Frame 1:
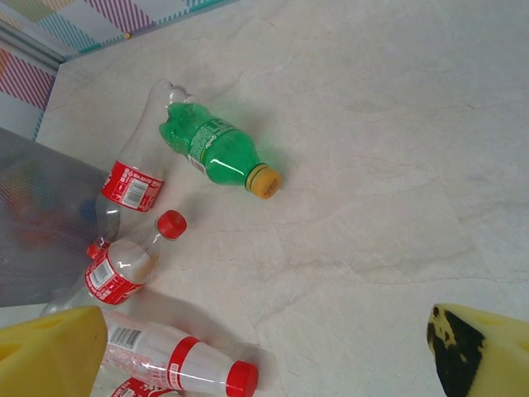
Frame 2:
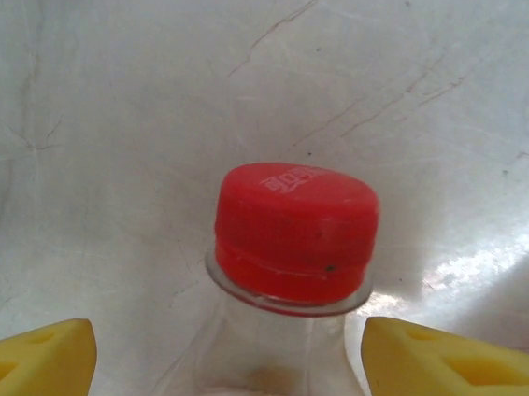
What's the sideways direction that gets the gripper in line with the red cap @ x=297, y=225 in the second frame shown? right
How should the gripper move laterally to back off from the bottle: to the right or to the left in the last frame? left
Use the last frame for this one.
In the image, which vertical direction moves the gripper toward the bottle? up
